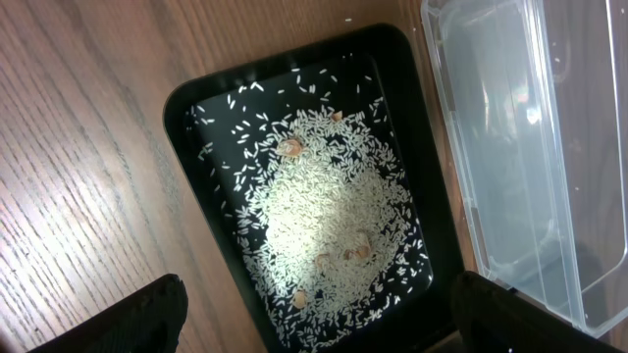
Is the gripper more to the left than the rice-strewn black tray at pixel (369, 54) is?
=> yes
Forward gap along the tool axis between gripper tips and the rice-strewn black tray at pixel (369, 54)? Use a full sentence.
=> Along where the gripper points, the separation between its tips and the rice-strewn black tray at pixel (369, 54) is 8.8 inches.
